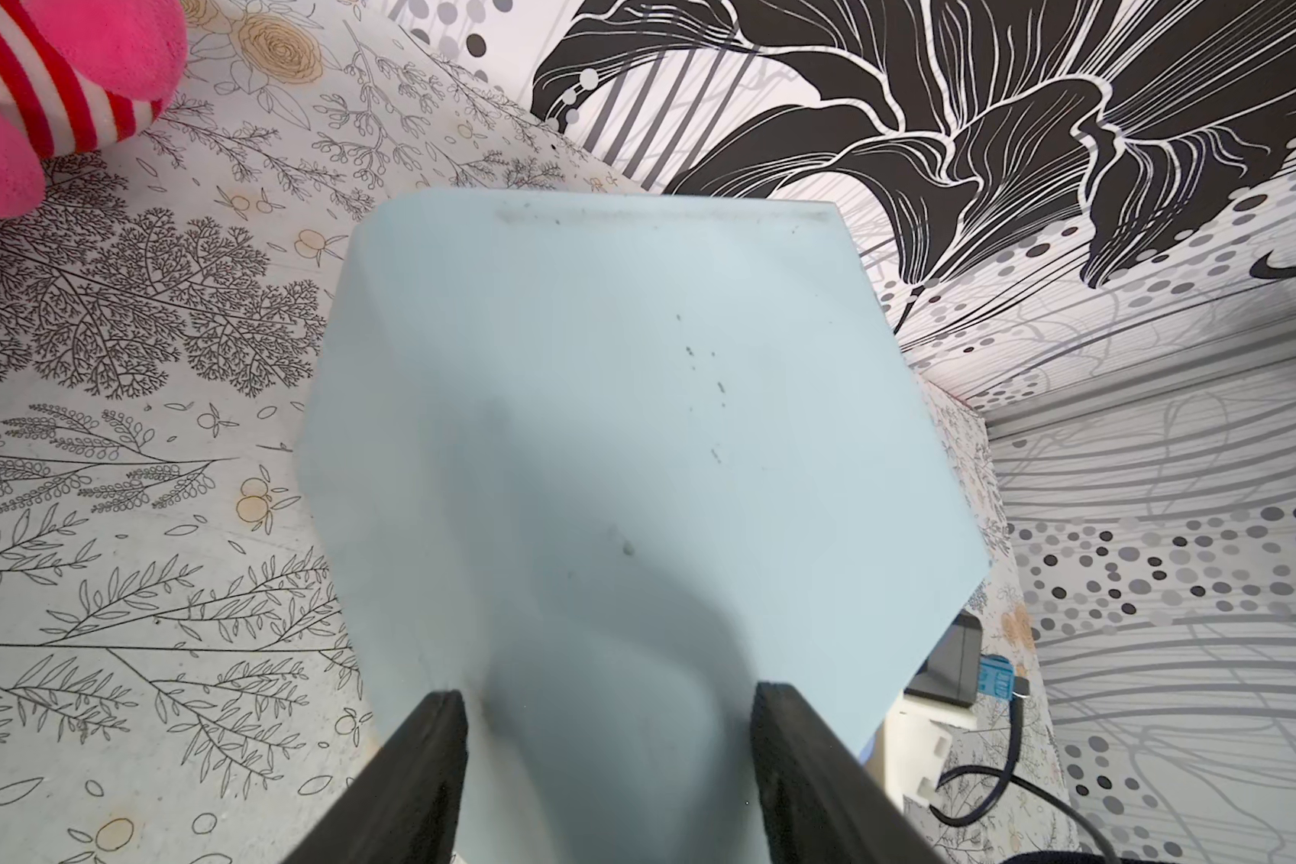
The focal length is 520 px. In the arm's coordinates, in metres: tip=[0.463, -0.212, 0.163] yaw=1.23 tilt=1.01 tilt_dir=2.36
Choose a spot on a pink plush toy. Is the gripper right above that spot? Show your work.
Pink plush toy: at (19, 55)
Going straight down, the gripper lands at: (601, 708)
Offset right in the picture ≈ -0.148 m
Offset up in the picture ≈ 0.165 m
Picture right, in the arm's axes = (cos(yaw), sin(yaw)) = (cos(1.23), sin(1.23)) = (0.334, 0.942)
Picture up, in the arm's axes = (-sin(yaw), cos(yaw)) = (-0.942, 0.334)
Move = offset right · picture right + offset up · picture up = -0.148 · (0.334, 0.942) + 0.165 · (-0.942, 0.334) = (-0.205, -0.084) m
Target = tip + move = (0.463, -0.212) + (-0.205, -0.084) = (0.258, -0.296) m
Distance to move = √((-0.205)² + (-0.084)²) = 0.222 m
Lined up (within 0.02 m)? 0.222 ≥ 0.02, so no
